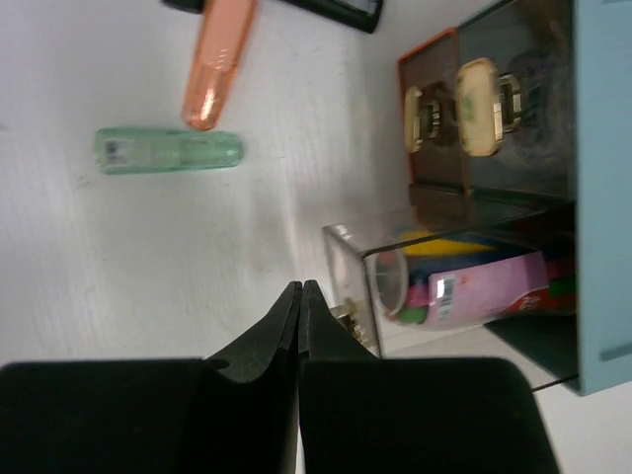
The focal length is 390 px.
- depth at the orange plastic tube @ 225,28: 224mm
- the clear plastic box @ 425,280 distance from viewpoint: 161mm
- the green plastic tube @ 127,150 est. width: 25mm
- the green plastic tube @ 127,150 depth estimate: 227mm
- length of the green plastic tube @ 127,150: 86mm
